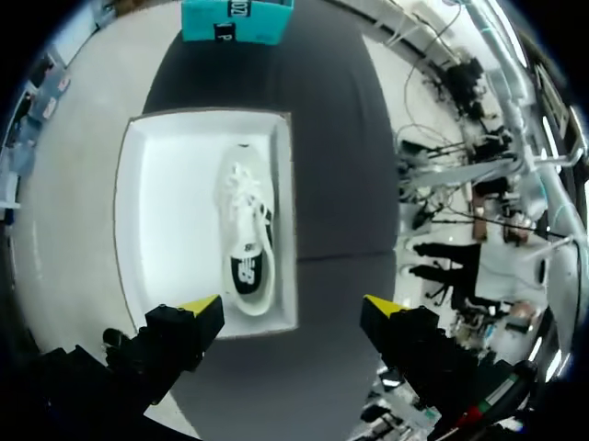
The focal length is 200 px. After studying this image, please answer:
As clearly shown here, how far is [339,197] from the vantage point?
0.45m

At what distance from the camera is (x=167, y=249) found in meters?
0.32

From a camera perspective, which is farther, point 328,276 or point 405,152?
point 405,152

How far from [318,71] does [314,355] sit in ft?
2.64

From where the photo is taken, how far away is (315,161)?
0.43 m

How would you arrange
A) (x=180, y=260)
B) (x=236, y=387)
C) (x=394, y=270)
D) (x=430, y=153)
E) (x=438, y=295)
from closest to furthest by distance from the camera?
(x=180, y=260)
(x=236, y=387)
(x=394, y=270)
(x=430, y=153)
(x=438, y=295)

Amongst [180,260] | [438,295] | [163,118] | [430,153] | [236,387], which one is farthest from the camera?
[438,295]

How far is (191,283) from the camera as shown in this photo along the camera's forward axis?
0.34 metres

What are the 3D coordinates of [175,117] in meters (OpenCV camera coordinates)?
(-0.203, -0.185, 0.250)

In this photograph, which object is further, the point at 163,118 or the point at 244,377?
the point at 244,377

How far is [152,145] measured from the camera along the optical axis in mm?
300

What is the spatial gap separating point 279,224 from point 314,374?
17.76 inches

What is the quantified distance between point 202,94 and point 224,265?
0.38m

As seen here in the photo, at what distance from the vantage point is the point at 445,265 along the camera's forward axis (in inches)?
70.45

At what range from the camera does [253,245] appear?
11.84 inches

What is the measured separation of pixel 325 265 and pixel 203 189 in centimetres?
31.2

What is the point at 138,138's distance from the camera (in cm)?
25.4

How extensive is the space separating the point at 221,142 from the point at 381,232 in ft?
1.51

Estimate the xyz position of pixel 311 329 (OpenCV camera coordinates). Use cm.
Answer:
(4.4, 25.8, 43.2)

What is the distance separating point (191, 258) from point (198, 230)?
0.06m

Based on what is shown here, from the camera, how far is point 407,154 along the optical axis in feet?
3.80

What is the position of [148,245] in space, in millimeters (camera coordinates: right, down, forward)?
(-285, 41, 304)
